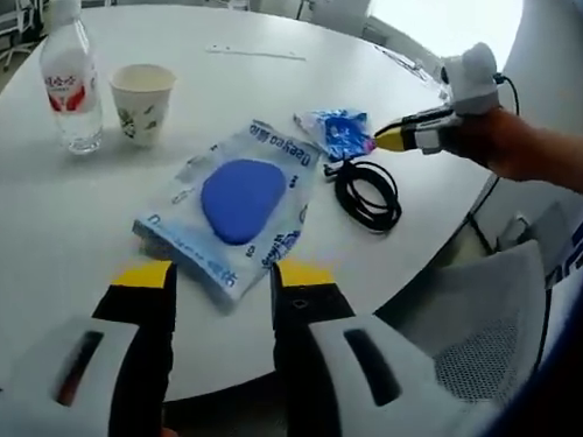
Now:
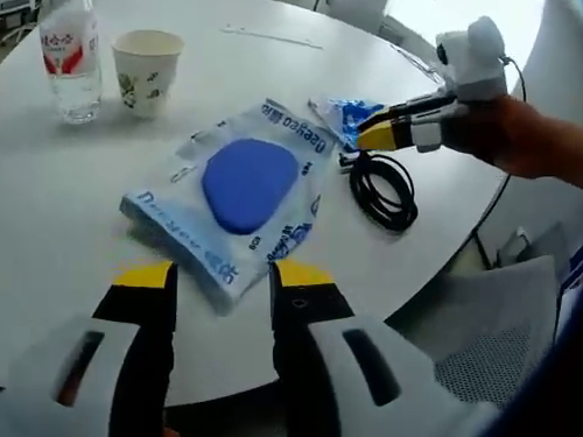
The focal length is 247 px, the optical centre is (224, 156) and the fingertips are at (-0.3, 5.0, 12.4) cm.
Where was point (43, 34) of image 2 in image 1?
[46, 75]
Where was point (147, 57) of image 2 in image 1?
[143, 93]
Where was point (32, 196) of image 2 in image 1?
[46, 224]
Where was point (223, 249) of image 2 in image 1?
[223, 258]
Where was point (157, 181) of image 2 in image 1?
[160, 203]
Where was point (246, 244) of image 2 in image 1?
[243, 252]
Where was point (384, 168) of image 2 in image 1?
[368, 173]
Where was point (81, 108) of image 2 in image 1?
[84, 140]
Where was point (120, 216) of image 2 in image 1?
[132, 237]
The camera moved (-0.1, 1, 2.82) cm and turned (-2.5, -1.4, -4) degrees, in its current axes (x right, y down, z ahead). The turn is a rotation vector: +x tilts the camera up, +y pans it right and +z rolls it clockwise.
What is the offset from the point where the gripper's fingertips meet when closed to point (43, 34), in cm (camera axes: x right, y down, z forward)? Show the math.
In image 1: (46, 75)
Lens distortion: too large to triangulate
Depth: about 14.7 cm
Right of the camera: about -15.2 cm
Down from the camera: about -10.3 cm
Offset = (right, down, depth) - fingertips = (-15.2, -10.3, 14.7) - (-0.3, 5.0, 12.4) = (-14.9, -15.3, 2.3) cm
If I closed now, would that point be between the fingertips? no
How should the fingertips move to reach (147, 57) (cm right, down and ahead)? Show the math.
In image 1: (143, 93)
Lens distortion: too large to triangulate
Depth: about 19.3 cm
Right of the camera: about -6.6 cm
Down from the camera: about -8.5 cm
Offset = (right, down, depth) - fingertips = (-6.6, -8.5, 19.3) - (-0.3, 5.0, 12.4) = (-6.3, -13.5, 6.9) cm
If I closed now, would that point be between the fingertips? no
